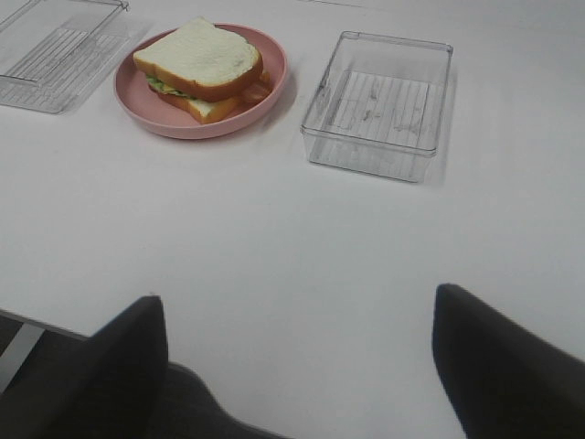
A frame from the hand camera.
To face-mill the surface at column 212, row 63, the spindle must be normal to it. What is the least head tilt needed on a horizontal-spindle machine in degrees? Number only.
87
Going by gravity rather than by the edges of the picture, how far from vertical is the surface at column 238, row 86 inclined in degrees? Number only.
2
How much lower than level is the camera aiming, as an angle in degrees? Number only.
53
